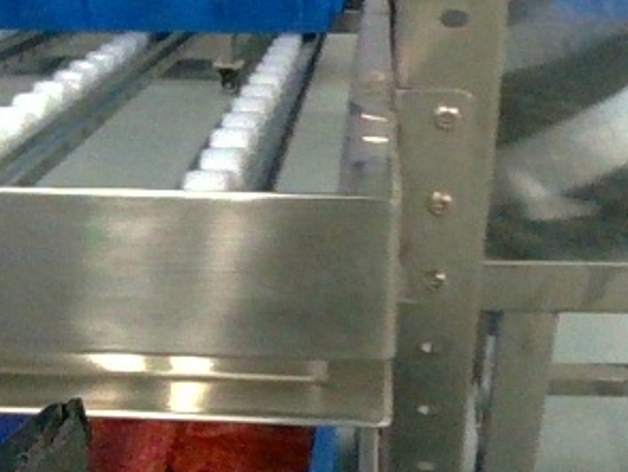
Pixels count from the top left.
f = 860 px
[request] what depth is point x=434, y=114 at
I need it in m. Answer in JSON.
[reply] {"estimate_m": 0.416}
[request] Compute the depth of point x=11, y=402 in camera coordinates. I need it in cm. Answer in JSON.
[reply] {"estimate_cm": 34.8}
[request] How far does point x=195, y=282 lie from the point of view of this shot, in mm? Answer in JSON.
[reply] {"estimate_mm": 315}
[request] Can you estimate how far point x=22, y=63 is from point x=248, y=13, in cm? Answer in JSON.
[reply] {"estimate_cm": 24.3}
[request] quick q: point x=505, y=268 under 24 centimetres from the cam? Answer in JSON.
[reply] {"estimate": false}
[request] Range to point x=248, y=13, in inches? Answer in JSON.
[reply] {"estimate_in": 30.2}
